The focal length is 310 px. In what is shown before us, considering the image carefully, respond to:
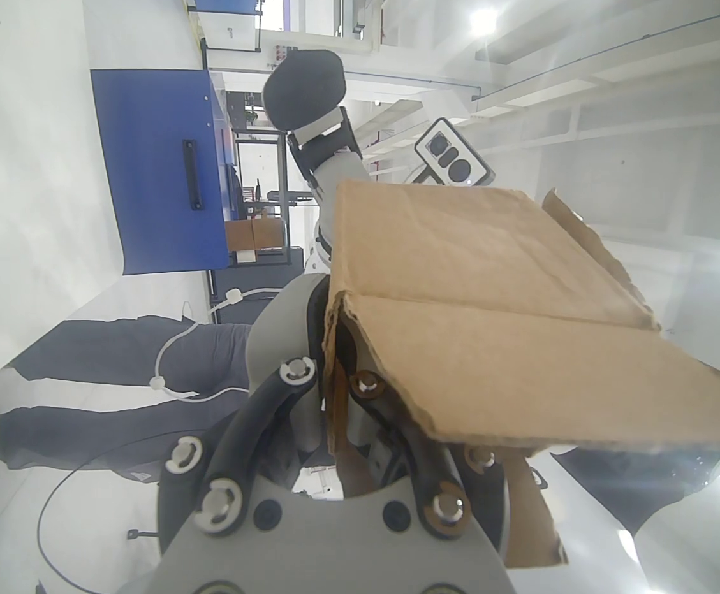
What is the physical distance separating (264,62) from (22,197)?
736.7 centimetres

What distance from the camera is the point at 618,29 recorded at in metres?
3.649

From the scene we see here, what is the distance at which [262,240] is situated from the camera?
33.53 inches

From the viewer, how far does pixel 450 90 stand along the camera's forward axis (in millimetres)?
6327

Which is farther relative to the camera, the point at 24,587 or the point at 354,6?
the point at 354,6

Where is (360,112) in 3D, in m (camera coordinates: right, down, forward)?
(0.000, -4.452, 7.411)

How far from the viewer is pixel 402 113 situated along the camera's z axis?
7331mm

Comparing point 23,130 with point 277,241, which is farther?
point 277,241

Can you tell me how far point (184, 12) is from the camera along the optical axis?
4259 mm

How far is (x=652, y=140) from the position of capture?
3.861 m

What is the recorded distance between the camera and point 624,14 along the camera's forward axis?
351.2 centimetres

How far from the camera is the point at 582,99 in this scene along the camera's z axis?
469.4 centimetres

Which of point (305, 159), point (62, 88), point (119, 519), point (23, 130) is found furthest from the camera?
point (119, 519)

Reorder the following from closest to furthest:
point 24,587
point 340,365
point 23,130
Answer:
point 340,365, point 23,130, point 24,587

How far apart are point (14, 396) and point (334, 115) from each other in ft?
4.783

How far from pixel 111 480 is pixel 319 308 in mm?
2269

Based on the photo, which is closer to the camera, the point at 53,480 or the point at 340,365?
the point at 340,365

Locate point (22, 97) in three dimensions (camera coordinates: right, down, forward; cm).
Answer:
(-38.6, -23.1, 29.1)

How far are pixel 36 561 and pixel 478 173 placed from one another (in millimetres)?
1771

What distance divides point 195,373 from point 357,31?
7.757 meters

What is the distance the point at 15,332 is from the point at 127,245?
38.1cm

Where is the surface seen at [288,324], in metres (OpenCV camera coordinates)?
(-0.025, 0.010, 0.108)

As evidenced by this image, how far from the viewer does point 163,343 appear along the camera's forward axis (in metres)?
0.825
